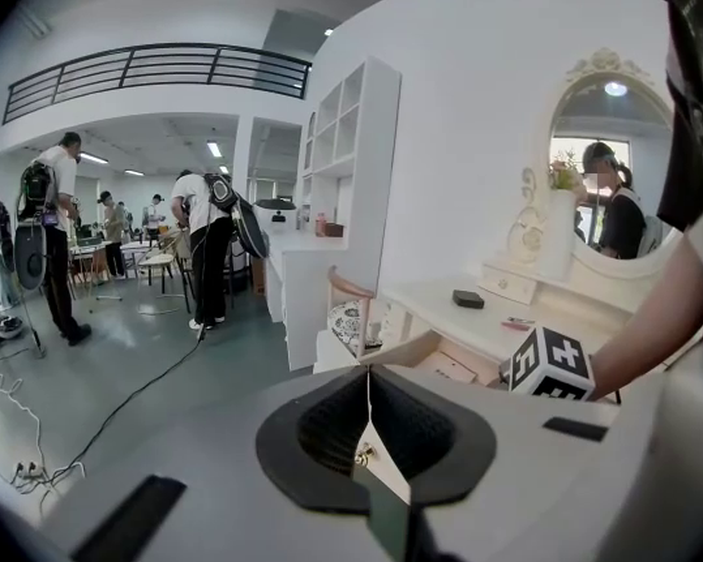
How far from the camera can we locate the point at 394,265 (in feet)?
3.716

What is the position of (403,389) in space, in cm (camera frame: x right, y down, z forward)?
(2.3, 4.9, 8.1)

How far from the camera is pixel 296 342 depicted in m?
1.114

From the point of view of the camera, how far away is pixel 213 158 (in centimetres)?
308.1

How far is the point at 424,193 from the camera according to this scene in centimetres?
87.5

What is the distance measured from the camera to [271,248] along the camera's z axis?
1.185 m

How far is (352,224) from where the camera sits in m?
1.059

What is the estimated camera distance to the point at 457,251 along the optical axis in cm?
75.6

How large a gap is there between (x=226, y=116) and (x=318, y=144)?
7.043 feet

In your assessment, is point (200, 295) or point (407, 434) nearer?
point (407, 434)

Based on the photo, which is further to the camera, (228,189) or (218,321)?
(218,321)

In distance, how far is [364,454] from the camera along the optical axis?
0.206 metres

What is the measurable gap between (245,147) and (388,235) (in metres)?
2.736

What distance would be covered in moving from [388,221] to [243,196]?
2510 mm

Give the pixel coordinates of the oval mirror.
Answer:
[578, 140]

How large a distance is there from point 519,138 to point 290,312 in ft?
4.158

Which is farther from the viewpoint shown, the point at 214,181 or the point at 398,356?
the point at 214,181

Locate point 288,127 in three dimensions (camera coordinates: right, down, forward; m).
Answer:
(-1.069, -2.500, 2.654)
